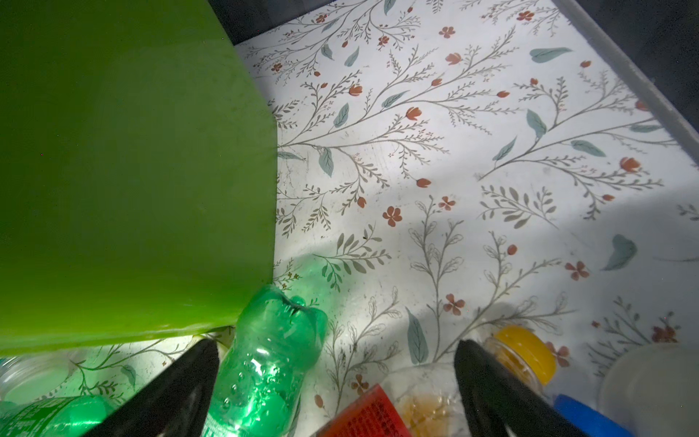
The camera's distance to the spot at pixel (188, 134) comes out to 5.6 inches.
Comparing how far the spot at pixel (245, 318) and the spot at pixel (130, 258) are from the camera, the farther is the spot at pixel (245, 318).
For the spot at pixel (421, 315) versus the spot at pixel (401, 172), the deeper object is the spot at pixel (401, 172).
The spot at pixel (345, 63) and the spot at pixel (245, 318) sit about 11.1 inches from each other.
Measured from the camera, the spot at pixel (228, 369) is 5.9 inches away.
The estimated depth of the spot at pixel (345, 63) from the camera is 11.8 inches.
